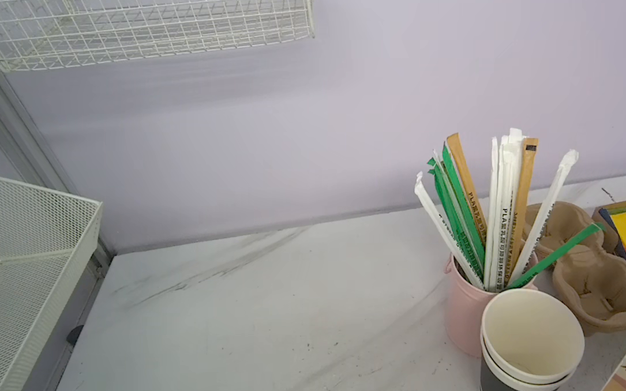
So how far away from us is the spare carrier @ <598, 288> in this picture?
44.3 cm
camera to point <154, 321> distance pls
56.5 cm
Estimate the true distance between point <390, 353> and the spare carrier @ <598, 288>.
28.9 cm
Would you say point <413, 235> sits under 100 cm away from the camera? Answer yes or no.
Yes
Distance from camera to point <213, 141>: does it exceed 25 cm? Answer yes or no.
Yes
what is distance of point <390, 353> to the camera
45.4 cm
